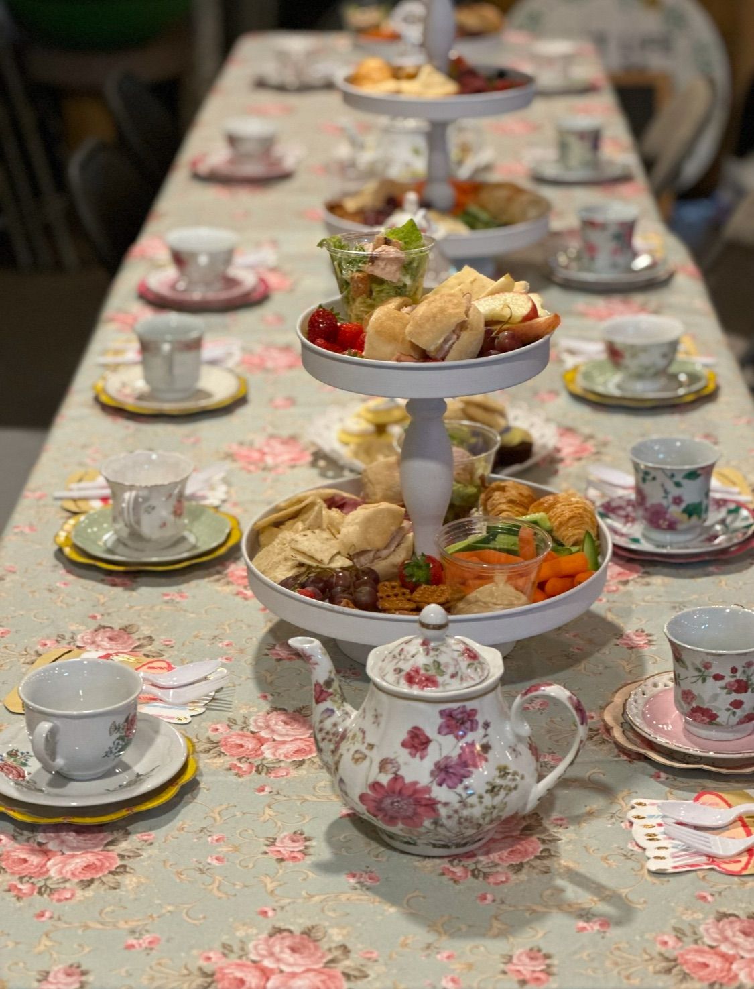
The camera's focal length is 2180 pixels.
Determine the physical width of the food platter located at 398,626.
0.27 m
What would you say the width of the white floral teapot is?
0.21 m
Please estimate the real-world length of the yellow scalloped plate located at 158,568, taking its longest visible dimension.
0.17 m
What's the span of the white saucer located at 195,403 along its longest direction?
0.15 m
